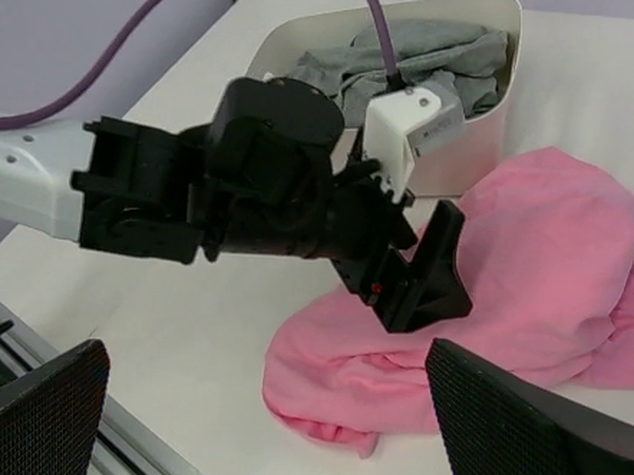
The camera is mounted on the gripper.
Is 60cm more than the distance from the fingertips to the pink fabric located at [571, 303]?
Yes.
